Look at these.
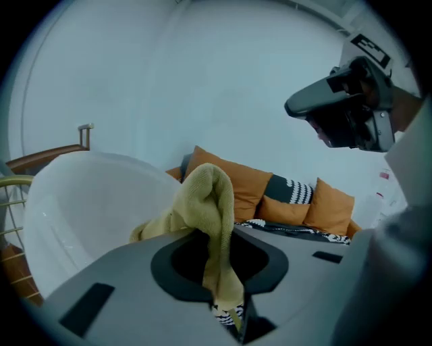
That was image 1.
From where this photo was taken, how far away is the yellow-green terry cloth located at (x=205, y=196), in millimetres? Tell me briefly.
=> 92 mm, roughly.
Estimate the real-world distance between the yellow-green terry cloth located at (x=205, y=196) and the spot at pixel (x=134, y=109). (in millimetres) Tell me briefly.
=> My estimate is 1241 mm.
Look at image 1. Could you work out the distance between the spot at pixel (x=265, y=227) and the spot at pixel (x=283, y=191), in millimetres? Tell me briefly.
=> Around 294 mm, point to point.
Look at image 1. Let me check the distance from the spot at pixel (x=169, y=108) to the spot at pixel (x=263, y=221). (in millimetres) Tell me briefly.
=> Close to 1094 mm.
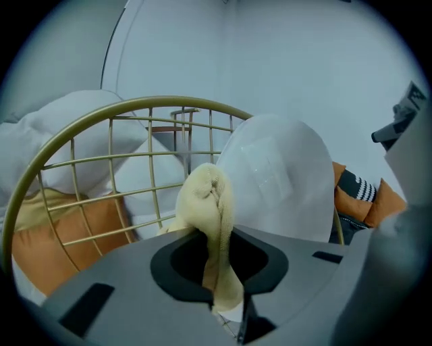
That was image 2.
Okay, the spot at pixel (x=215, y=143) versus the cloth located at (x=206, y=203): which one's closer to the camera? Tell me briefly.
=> The cloth located at (x=206, y=203) is in front.
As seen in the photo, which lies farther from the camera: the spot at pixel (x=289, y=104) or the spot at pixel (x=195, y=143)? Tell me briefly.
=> The farther one is the spot at pixel (x=195, y=143).
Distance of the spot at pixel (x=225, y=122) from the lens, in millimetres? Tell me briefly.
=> 1050 mm.
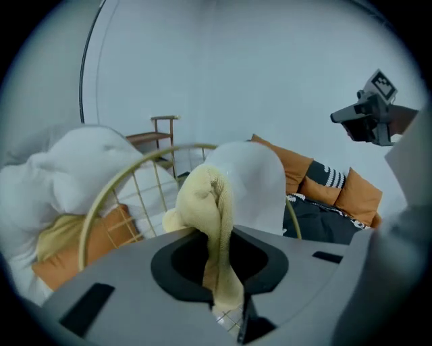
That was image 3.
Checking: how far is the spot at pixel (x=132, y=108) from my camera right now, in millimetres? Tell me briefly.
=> Maybe 577 mm.
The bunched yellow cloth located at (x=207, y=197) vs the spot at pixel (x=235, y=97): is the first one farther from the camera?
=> No.
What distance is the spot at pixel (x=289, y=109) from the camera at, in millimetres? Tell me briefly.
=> 680 mm.
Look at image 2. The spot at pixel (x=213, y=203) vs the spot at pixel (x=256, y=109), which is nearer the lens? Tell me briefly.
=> That would be the spot at pixel (x=213, y=203).
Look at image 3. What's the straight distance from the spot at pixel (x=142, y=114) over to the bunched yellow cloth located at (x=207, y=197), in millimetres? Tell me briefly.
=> It's about 979 mm.
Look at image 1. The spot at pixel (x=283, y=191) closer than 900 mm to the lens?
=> Yes.
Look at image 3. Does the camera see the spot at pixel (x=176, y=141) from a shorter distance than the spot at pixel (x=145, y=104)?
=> No.
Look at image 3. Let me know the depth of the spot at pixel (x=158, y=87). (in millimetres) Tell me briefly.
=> Roughly 662 mm.
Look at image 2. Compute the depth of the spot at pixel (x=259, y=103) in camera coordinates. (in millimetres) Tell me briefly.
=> About 784 mm from the camera.
